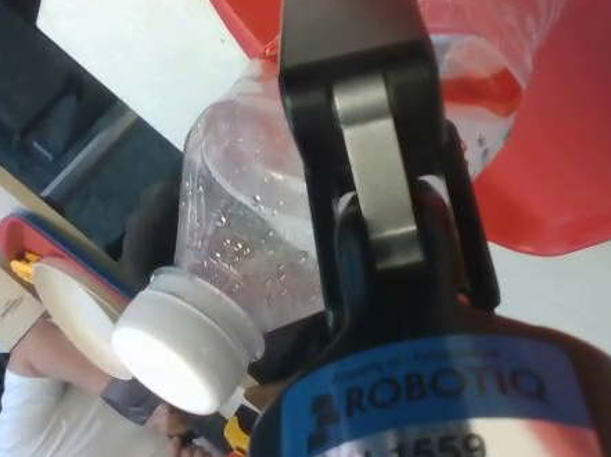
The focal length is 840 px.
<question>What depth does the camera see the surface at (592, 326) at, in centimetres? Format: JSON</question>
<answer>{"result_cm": 51.4}</answer>
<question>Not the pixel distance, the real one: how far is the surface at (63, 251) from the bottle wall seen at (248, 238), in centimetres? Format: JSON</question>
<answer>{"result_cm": 101.9}</answer>
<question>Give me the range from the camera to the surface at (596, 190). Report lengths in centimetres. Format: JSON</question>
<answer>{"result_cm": 41.5}</answer>
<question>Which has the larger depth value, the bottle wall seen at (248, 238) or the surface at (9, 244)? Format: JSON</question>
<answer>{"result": "surface at (9, 244)"}</answer>
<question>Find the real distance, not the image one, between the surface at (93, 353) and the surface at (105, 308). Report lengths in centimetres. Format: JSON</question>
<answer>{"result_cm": 19.5}</answer>
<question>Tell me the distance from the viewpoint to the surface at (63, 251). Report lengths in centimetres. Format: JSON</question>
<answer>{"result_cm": 119.8}</answer>
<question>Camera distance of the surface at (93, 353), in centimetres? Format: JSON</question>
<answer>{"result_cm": 134.9}</answer>
